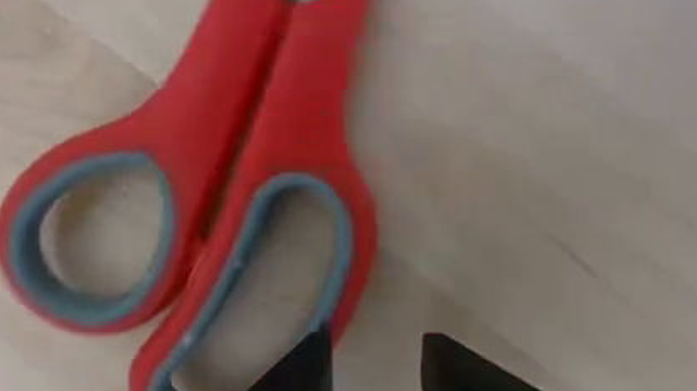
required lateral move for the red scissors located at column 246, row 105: left
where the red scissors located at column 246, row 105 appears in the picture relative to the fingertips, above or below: above
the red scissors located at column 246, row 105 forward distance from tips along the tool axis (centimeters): 1.3
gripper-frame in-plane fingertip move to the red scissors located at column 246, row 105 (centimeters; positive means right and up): [-2.5, 4.7]
